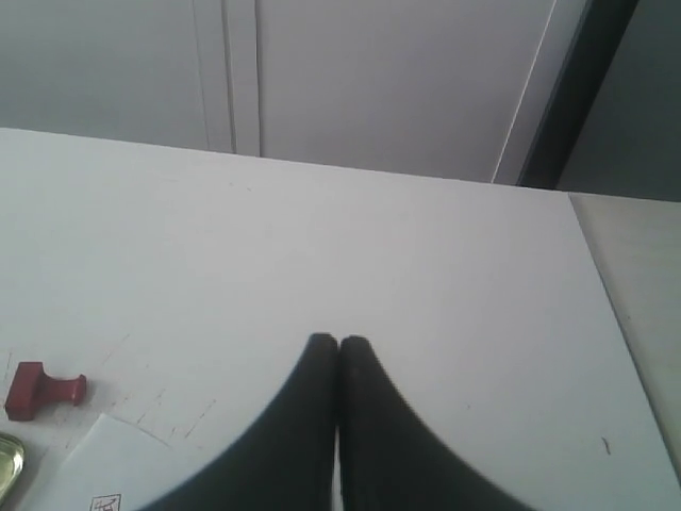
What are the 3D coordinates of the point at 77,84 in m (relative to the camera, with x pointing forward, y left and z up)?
(0.877, 0.433, 0.243)

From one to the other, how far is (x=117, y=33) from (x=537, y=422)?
0.786 metres

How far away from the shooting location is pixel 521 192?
692mm

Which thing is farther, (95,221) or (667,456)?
(95,221)

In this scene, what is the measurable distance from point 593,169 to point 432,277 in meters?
0.477

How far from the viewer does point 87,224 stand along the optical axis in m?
0.605

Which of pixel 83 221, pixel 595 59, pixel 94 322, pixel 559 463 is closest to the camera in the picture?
pixel 559 463

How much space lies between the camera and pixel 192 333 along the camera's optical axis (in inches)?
19.69

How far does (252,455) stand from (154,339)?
1.501 feet

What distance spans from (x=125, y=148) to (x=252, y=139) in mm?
236

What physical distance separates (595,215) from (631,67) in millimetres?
260

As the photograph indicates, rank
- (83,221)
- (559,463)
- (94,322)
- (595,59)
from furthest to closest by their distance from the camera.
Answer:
(595,59) → (83,221) → (94,322) → (559,463)

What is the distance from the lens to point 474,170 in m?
0.918

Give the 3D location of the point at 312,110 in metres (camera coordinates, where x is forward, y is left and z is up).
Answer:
(0.870, 0.044, 0.201)

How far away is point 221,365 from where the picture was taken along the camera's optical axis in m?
0.476

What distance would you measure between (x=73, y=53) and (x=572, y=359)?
83.5cm

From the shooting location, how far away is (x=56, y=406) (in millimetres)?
442

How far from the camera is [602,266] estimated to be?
607mm

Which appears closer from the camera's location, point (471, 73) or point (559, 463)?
point (559, 463)

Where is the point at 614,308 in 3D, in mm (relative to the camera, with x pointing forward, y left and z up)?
(560, -292, -81)

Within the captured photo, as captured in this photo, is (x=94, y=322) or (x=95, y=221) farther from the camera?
(x=95, y=221)

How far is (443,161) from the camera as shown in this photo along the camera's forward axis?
911 millimetres

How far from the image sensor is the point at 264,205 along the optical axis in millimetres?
644
